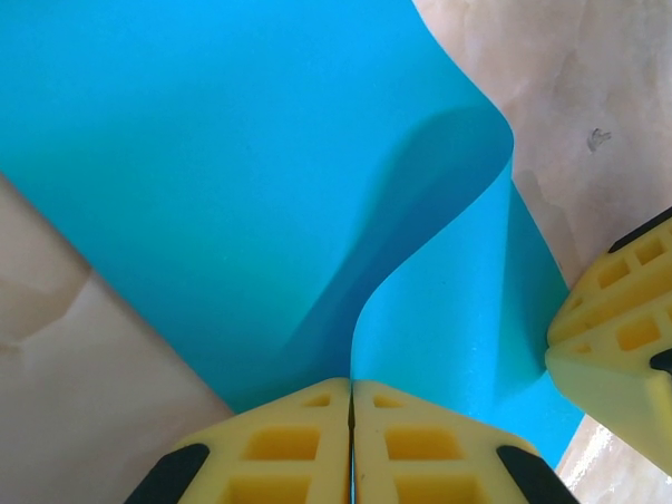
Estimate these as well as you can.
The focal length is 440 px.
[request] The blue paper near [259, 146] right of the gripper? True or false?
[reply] False
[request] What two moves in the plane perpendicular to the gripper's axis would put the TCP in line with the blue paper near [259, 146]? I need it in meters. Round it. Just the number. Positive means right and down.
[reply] (-0.02, -0.05)
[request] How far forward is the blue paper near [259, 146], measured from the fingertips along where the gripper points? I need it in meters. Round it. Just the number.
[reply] 0.02
